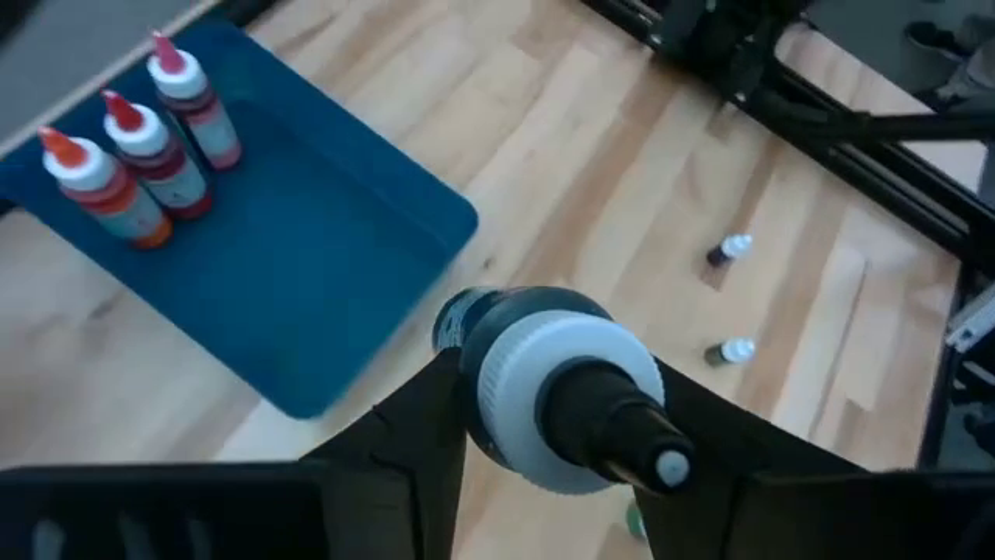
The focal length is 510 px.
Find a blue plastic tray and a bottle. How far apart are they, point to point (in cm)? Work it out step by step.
Blue plastic tray: pixel (288, 279), depth ≈ 38.5 cm
Bottle: pixel (157, 161), depth ≈ 31.1 cm
Difference across the image ≈ 8.9 cm
Depth difference = 38.5 − 31.1 = 7.4 cm
Total distance = √(difference across the image² + depth difference²) = √(8.9² + 7.4²) = 11.6 cm
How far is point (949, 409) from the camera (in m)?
0.483
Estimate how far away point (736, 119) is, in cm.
54.8
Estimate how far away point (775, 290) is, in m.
0.485
